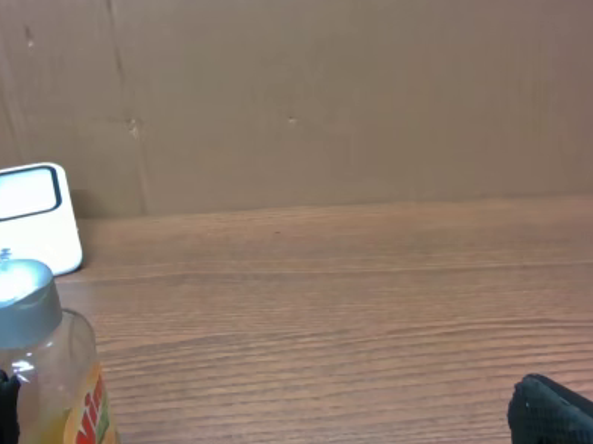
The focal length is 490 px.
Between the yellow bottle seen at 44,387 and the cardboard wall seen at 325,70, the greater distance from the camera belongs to the cardboard wall.
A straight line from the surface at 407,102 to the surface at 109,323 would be 41.2 centimeters long.
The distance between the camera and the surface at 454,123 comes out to 60.7 centimeters.
